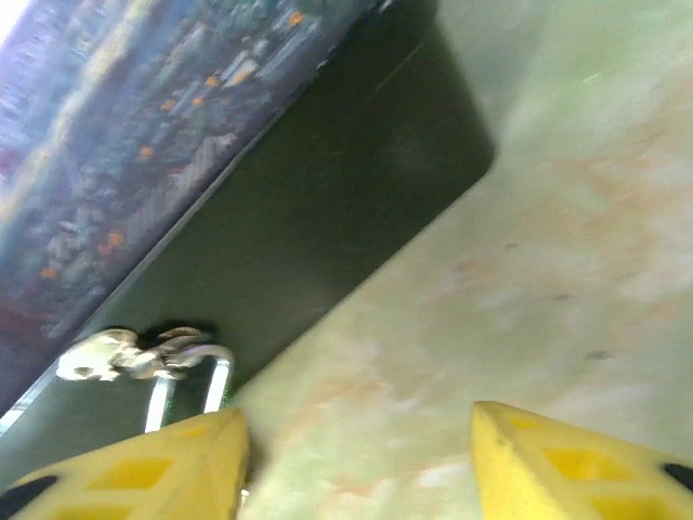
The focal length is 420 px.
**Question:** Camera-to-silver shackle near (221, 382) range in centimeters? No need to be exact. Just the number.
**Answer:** 15

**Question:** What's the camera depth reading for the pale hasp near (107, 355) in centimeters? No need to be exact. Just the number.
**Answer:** 11

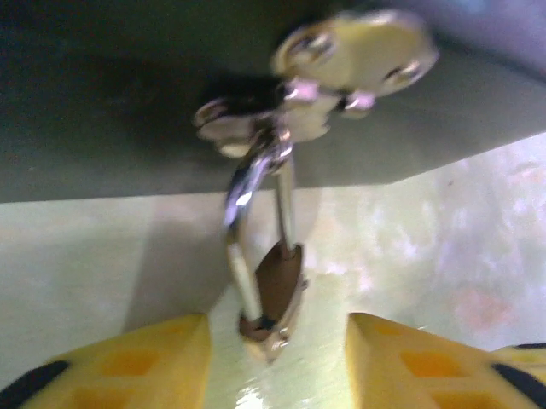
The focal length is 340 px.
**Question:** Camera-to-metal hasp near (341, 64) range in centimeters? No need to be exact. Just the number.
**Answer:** 5

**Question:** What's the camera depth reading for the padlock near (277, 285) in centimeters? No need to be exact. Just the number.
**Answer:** 9

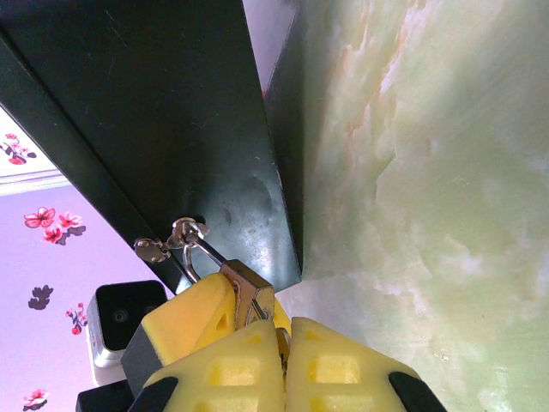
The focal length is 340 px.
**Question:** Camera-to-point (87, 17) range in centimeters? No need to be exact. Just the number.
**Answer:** 10

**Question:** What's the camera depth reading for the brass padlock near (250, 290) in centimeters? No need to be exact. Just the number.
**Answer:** 12

